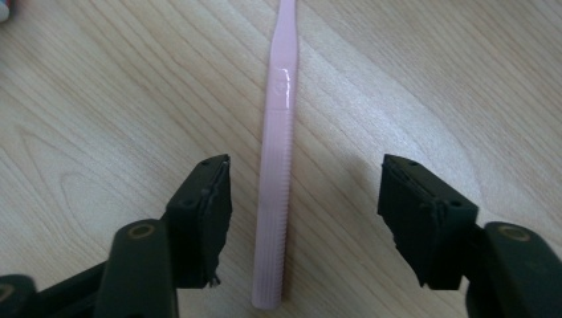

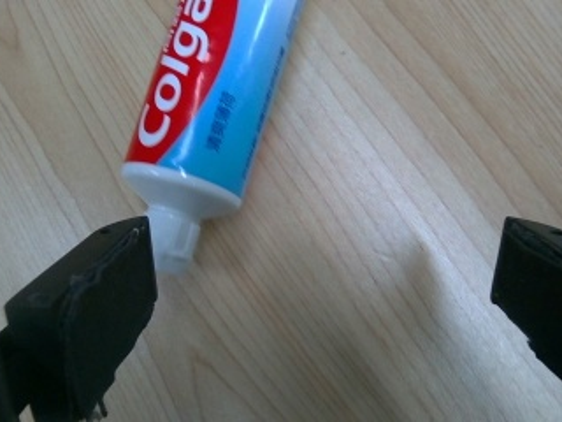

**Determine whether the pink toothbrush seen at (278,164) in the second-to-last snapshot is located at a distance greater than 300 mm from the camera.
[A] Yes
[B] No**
B

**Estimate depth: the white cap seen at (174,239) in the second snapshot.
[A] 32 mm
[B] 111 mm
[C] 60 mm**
B

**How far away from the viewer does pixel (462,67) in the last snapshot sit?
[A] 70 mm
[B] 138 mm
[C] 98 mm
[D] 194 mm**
B

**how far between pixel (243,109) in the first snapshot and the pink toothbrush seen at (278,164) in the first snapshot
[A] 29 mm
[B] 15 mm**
A

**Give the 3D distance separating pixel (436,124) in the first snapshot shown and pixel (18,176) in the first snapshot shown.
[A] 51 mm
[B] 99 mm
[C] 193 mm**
C

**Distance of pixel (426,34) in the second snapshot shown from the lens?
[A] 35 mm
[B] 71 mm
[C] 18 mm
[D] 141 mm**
D

